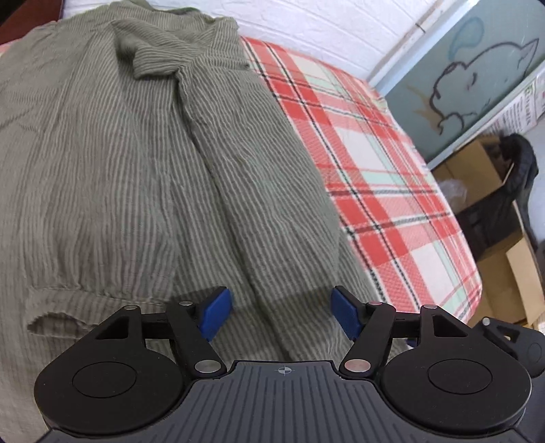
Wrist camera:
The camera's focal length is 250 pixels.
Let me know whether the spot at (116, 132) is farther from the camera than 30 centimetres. no
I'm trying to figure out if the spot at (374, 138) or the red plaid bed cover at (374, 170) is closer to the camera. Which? I'd say the red plaid bed cover at (374, 170).
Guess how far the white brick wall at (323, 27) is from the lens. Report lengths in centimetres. Estimated at 45.2 centimetres.
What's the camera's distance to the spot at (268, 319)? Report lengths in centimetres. The camera is 14.9 centimetres from the spot at (268, 319).
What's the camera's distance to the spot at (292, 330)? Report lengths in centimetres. Around 14.7 centimetres.
